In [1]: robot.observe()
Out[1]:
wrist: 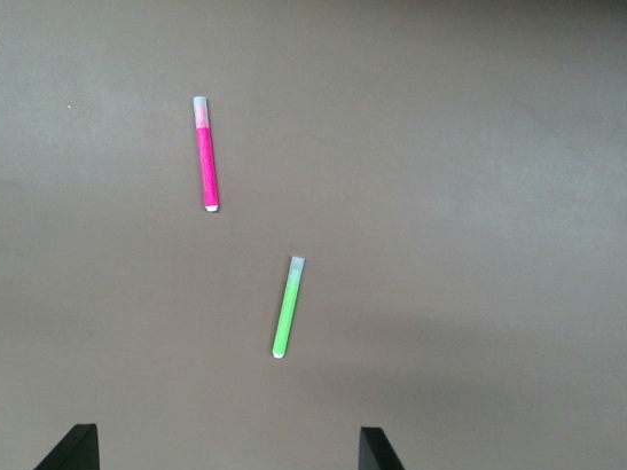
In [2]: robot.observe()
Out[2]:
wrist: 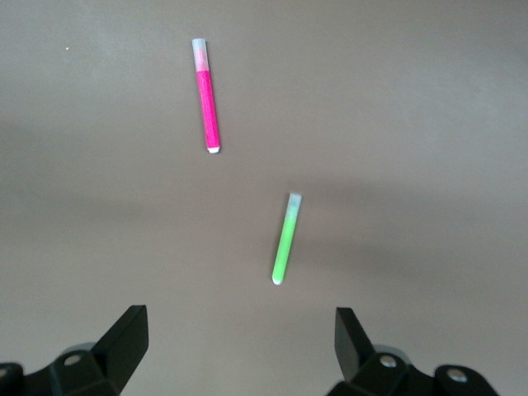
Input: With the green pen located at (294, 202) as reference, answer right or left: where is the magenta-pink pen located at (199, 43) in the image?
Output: Left
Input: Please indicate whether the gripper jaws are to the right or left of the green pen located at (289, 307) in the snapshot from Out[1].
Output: Left
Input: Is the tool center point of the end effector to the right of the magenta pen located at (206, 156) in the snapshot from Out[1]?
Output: Yes
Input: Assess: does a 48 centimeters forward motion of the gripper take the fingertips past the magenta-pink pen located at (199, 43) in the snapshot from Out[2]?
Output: Yes
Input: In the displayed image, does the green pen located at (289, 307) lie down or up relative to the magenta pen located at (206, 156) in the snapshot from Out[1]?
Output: Down
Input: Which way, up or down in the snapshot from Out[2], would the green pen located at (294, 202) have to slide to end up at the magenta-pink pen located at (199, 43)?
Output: Up
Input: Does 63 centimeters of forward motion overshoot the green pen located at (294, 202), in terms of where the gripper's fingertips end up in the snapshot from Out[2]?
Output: Yes
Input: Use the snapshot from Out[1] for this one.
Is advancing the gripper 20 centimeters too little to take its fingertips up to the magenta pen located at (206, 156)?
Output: Yes
